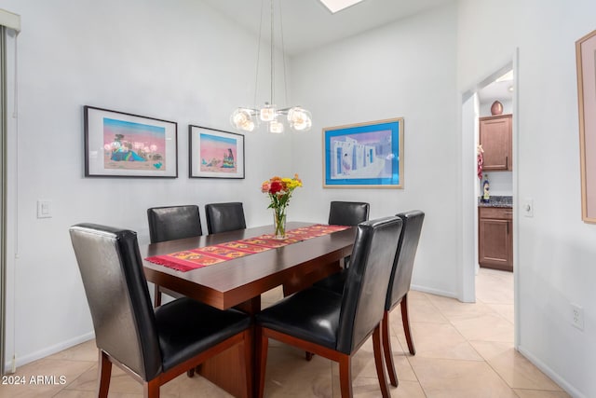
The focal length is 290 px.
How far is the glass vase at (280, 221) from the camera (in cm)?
224.4
